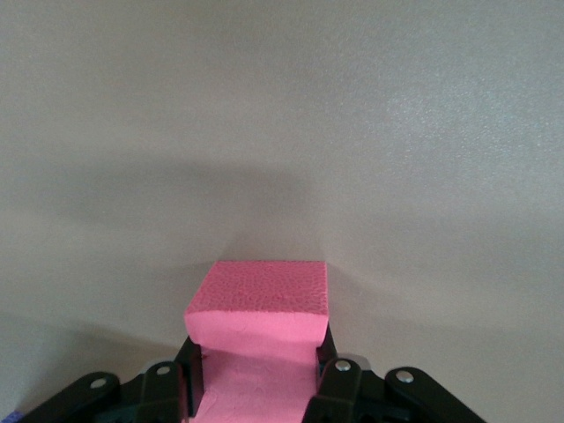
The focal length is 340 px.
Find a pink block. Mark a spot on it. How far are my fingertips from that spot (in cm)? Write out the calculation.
Where the fingertips would meet: pixel (261, 337), depth ≈ 16.4 cm
Pink block: pixel (257, 315), depth ≈ 12.2 cm
Ahead = object depth - fingertip depth = 12.2 - 16.4 = -4.2 cm
Right of the fingertips ≈ 0.1 cm
Down from the fingertips ≈ -2.3 cm
Straight-line distance = sqrt(ahead^2 + right^2 + down^2) = sqrt((-4.2)^2 + 0.1^2 + (-2.3)^2) = 4.8 cm
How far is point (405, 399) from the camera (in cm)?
9.8
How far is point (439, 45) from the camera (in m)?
0.159
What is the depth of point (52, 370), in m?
0.204
